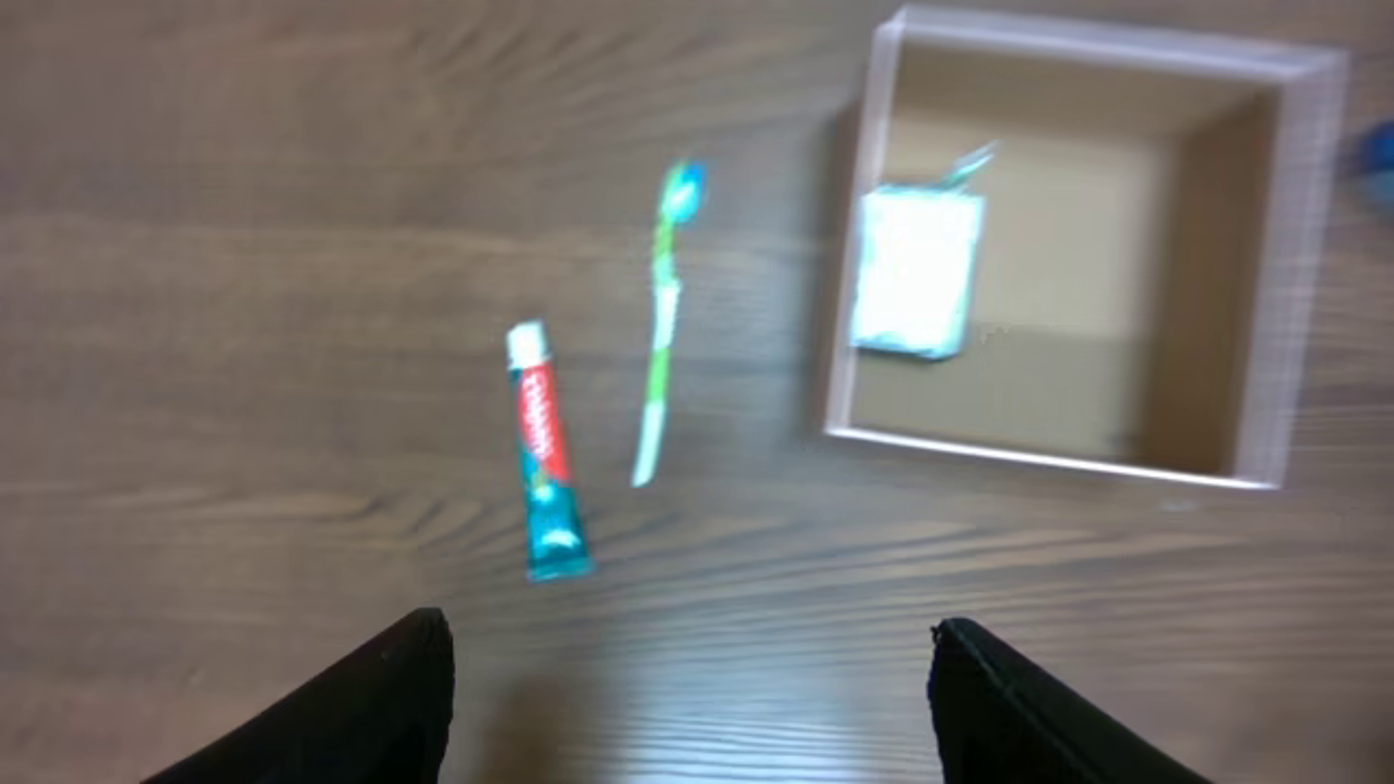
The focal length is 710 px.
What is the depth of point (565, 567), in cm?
40.6
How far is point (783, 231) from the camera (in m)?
0.409
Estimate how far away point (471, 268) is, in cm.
41.7
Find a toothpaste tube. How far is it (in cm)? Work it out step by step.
Position in the image: (558, 556)
Edge pixels: (536, 320), (561, 576)
Apparent span = sqrt((561 - 536)**2 + (576 - 320)**2) = 257 px
Real span ~ 14.7 cm
Distance = focal length * real span / apparent span = 710 * 14.7 / 257 = 40.6 cm
